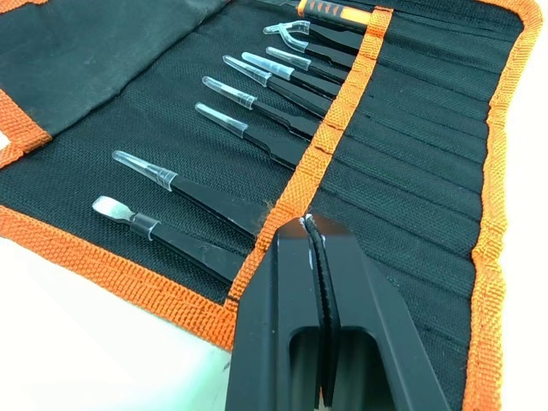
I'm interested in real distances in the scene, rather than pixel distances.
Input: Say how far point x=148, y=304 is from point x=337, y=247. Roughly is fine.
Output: 2 inches
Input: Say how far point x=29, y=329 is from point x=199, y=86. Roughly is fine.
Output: 4 inches
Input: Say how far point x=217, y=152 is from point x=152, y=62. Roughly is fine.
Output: 2 inches
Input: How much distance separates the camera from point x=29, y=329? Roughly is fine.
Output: 4 inches
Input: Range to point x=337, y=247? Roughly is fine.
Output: 3 inches
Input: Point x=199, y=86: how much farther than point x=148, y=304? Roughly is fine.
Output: 2 inches
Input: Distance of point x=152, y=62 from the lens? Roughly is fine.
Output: 6 inches
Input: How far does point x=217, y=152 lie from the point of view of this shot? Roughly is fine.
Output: 5 inches
